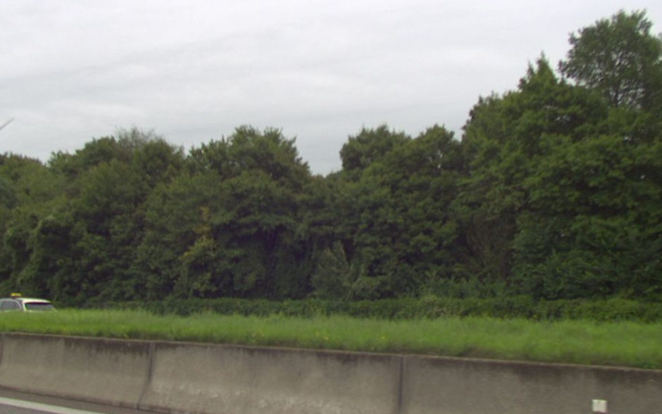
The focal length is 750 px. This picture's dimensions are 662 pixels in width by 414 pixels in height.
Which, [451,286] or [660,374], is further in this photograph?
[451,286]

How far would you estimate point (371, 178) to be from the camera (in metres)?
45.5

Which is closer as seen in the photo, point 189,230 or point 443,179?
point 443,179

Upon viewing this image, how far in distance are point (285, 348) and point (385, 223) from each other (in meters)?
37.3

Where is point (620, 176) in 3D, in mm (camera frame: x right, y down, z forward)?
(12773, -1221, 35363)

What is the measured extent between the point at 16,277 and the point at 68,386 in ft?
200

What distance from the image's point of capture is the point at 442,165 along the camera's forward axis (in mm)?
45350

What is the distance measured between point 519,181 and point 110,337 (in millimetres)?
34207

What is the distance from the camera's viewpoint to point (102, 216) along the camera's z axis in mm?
59085

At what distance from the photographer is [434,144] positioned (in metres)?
46.0

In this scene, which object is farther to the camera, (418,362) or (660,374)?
(418,362)

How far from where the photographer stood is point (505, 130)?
141ft

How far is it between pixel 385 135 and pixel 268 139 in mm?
12326

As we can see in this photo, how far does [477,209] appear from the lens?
43229 mm

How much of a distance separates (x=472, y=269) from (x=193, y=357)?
36570mm

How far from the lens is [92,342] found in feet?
31.7

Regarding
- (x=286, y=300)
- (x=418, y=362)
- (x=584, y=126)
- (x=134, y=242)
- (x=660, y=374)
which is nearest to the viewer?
(x=660, y=374)

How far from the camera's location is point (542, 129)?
130 ft

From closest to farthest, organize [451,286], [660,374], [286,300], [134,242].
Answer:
1. [660,374]
2. [451,286]
3. [286,300]
4. [134,242]

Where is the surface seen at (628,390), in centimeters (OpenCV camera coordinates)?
(223, 135, 584)

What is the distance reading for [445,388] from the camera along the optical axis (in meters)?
6.59

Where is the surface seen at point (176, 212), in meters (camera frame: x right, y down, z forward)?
(-11.01, 0.35, 52.56)

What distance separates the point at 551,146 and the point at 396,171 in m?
10.6
